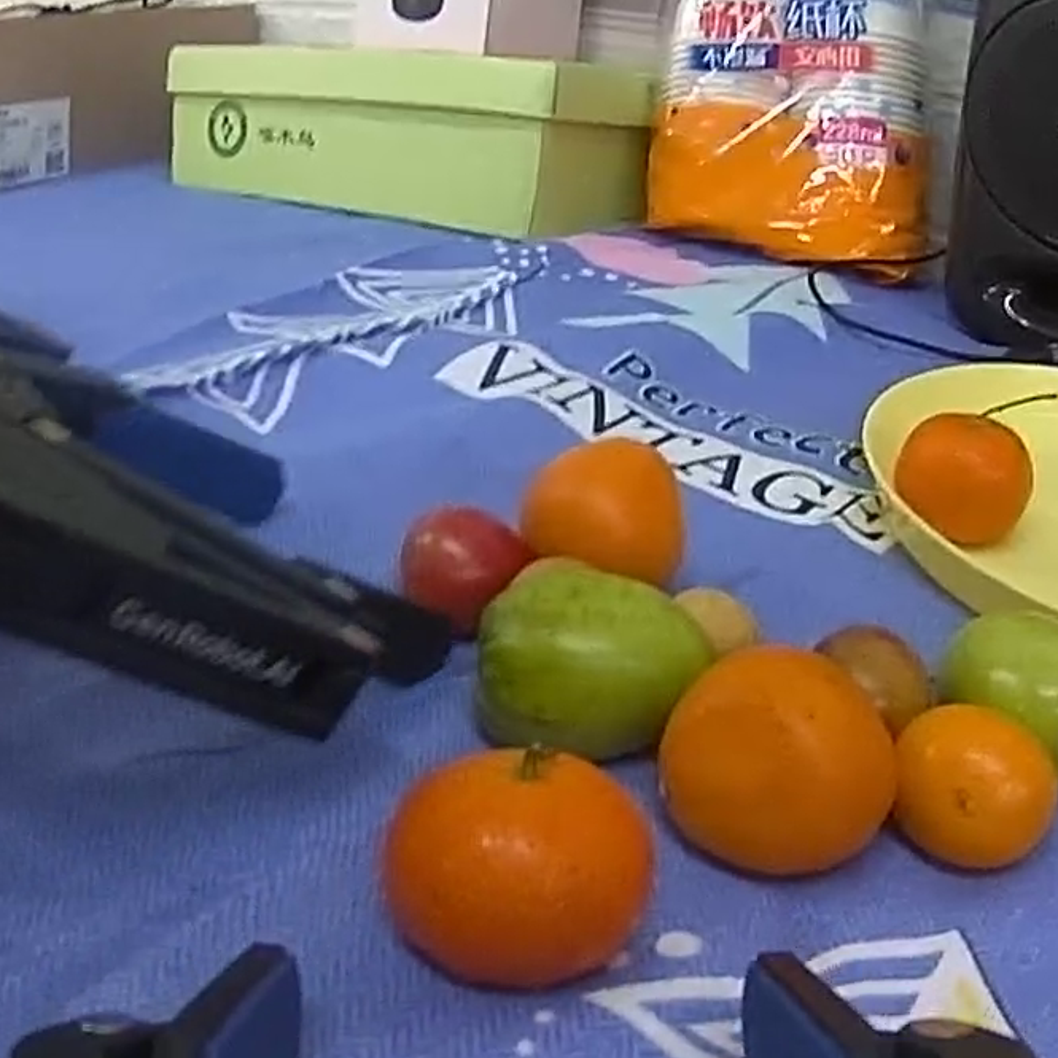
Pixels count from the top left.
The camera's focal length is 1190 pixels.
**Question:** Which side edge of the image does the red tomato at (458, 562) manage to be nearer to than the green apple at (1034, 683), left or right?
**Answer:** left

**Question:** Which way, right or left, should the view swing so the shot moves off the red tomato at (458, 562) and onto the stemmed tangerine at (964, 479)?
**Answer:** right

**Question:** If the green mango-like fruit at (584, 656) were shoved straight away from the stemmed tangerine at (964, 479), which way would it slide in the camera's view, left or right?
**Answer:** left

